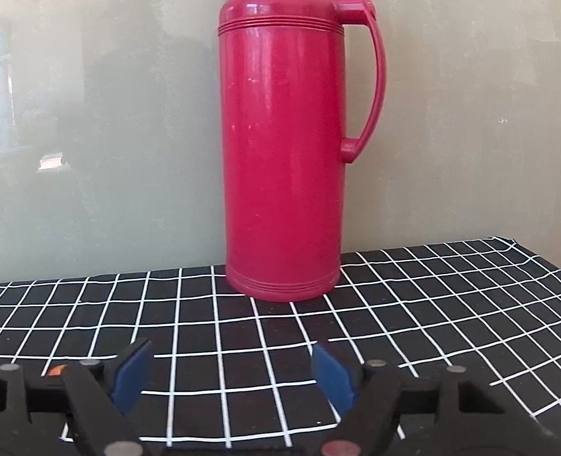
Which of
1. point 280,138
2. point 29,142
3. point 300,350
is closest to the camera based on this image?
point 300,350

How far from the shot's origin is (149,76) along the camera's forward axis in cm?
37.5

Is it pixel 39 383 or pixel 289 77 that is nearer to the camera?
pixel 39 383

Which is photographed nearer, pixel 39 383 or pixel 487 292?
pixel 39 383

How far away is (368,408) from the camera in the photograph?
69mm

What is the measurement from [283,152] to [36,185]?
0.30 meters

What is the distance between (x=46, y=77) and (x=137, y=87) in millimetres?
116

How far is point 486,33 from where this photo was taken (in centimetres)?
43.9

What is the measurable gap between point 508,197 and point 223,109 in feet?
1.57

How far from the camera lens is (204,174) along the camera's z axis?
1.397ft

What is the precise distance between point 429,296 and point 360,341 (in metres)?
0.12

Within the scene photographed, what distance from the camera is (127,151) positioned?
0.40 metres

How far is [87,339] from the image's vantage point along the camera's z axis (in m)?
0.28

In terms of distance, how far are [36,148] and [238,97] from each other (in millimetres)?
257

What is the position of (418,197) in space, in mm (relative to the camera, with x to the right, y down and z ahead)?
(196, -45, 495)

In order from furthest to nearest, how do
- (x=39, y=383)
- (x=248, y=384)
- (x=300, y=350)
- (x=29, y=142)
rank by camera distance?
1. (x=29, y=142)
2. (x=300, y=350)
3. (x=248, y=384)
4. (x=39, y=383)

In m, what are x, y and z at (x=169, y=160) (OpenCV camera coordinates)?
(-0.128, -0.080, 0.412)

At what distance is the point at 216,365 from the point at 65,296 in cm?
20.5

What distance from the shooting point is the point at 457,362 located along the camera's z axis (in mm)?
271

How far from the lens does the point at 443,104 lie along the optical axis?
0.46 m

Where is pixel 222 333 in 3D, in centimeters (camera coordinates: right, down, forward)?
(-5.0, 9.2, 31.0)

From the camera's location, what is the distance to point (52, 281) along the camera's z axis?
37.7 centimetres
